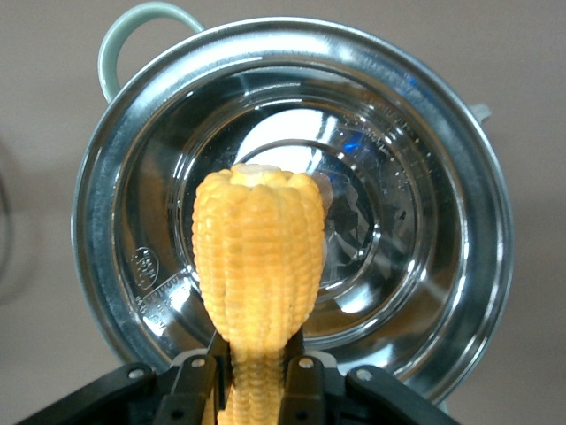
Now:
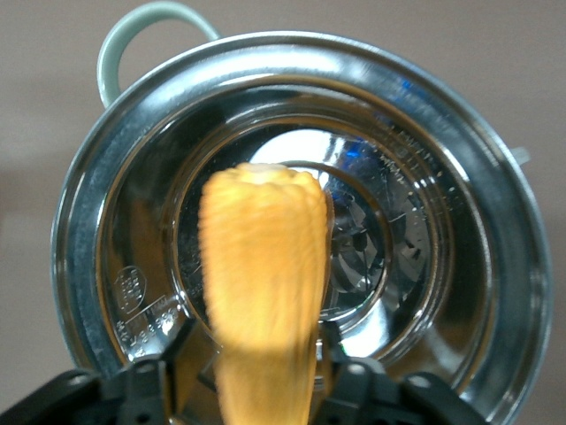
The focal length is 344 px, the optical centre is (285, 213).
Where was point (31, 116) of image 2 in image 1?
[34, 122]
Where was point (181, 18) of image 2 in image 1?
[169, 15]
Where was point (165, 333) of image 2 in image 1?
[180, 306]
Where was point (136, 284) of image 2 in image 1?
[149, 264]
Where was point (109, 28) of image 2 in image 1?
[100, 32]
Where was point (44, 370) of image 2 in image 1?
[69, 360]
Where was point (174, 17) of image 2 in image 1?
[163, 15]
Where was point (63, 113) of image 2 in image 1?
[64, 116]
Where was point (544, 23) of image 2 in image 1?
out of view
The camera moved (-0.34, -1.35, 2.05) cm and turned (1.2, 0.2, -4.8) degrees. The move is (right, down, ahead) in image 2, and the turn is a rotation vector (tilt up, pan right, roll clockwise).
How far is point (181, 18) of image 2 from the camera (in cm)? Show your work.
In image 1: (169, 15)
Lens distortion: small
With the camera's turn undone = (169, 15) rotated by (-1.2, -0.2, 4.8) degrees = (186, 15)
Disparity in x = 186 − 181 = 5 px, too small to triangulate
Estimated depth ≈ 16.6 cm
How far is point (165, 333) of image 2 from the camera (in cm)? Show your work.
In image 1: (180, 306)
Lens distortion: small
With the camera's turn undone = (180, 306) rotated by (-1.2, -0.2, 4.8) degrees = (170, 305)
Disparity in y = 305 − 333 = -28 px
Pixels from centre = 305 − 213 = 92 px
Depth = (focal length × move down − pixels from centre × move ahead) ÷ disparity = (344 × (-1.35) − 92 × 2.05) ÷ (-28) = (-464.4 − 188.6) ÷ (-28) = -653 ÷ (-28) = 23.3 cm
